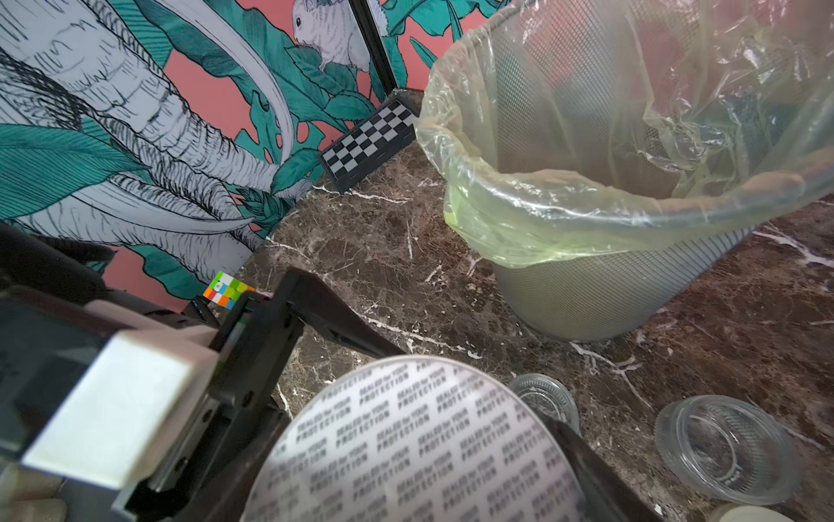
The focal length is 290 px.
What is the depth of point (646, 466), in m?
0.312
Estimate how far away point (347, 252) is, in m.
0.592
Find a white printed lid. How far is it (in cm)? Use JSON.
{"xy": [415, 441], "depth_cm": 7.5}
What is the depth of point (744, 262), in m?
0.366
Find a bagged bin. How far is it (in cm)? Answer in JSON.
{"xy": [623, 129], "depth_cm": 33.7}
